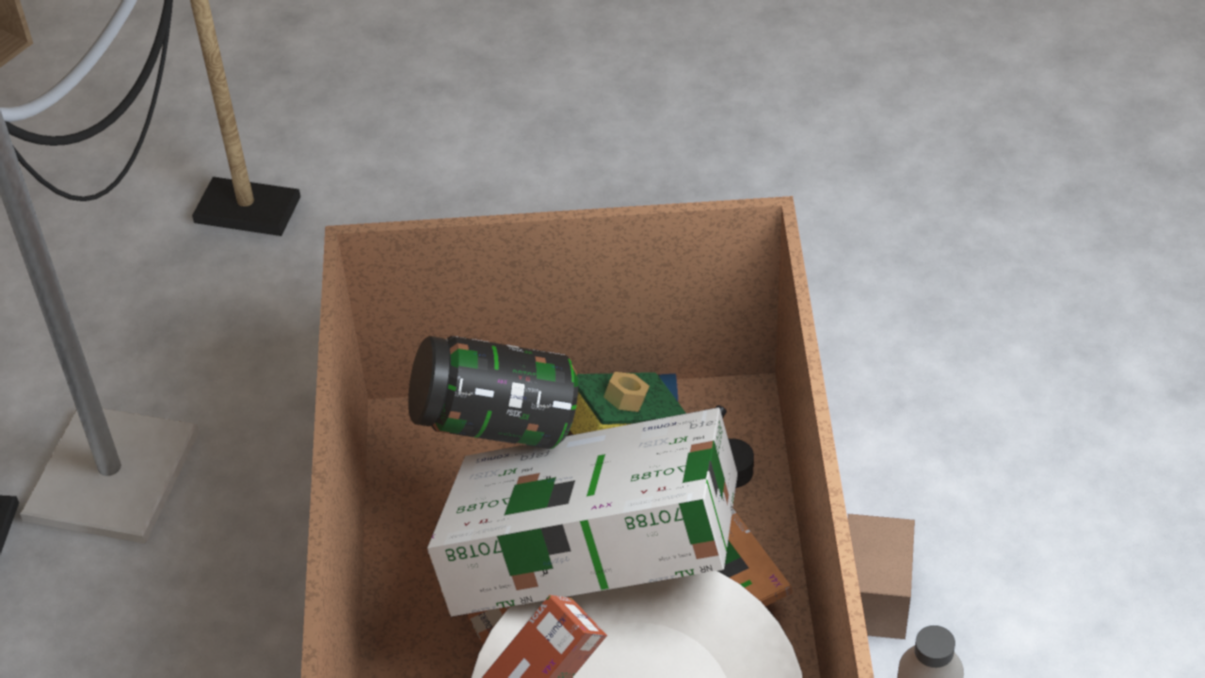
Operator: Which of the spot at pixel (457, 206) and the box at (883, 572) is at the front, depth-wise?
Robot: The box at (883, 572).
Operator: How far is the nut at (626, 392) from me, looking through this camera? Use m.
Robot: 1.72 m.
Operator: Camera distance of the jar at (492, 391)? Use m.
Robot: 1.61 m.
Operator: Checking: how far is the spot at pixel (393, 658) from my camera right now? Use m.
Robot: 1.69 m.
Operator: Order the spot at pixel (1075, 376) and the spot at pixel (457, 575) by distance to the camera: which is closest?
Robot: The spot at pixel (457, 575).
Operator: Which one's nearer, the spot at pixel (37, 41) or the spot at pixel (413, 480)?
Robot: The spot at pixel (413, 480).
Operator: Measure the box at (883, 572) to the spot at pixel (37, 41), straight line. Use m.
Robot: 1.17 m.
